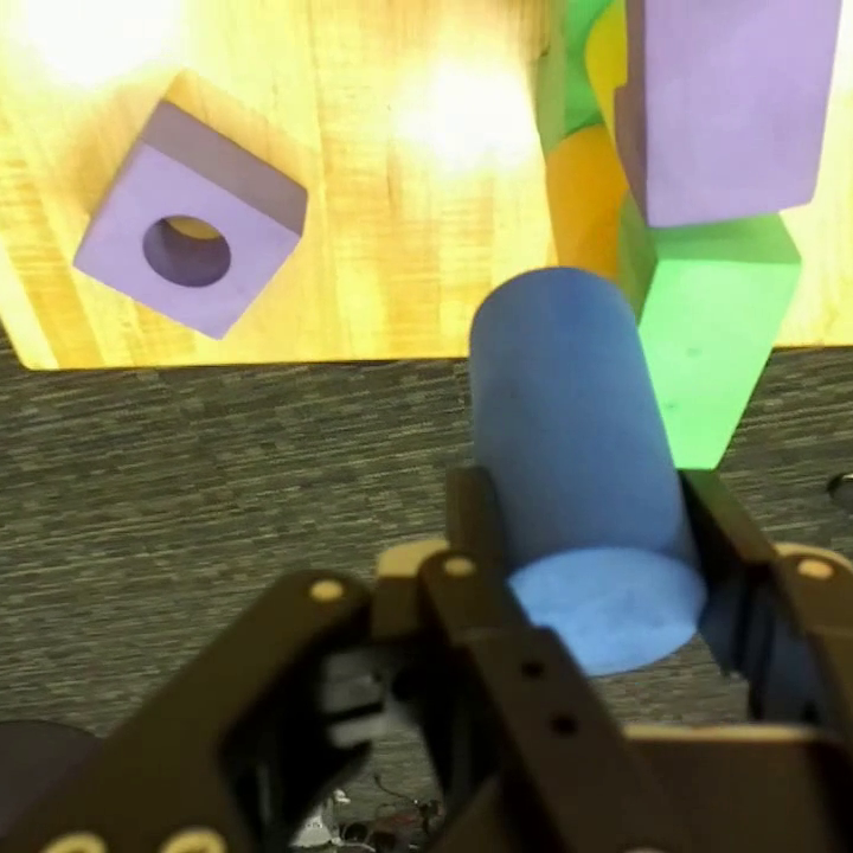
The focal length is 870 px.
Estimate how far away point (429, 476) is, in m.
2.33
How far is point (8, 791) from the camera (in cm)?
330.2
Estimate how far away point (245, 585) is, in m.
2.73
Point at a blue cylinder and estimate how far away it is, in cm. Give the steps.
Location: (563, 378)
Opposite edges: (523, 274), (630, 669)
Apparent size = √((630 − 523)² + (669 − 274)²) = 409 px
Real size ≈ 8.7 cm
Depth = focal length × real size / apparent size = 870 × 8.7 / 409 = 18.5 cm
